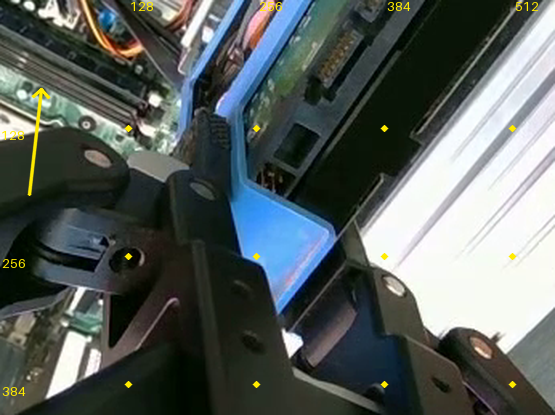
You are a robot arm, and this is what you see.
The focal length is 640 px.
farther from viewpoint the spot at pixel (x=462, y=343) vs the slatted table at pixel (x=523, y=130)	The slatted table at pixel (x=523, y=130)
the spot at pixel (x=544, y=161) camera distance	46.9 cm
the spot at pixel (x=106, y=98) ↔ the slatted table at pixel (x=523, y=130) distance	28.4 cm
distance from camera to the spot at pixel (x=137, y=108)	39.6 cm
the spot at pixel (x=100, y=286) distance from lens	10.9 cm
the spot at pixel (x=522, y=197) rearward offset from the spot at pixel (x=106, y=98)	8.7 cm
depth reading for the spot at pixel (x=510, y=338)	54.8 cm
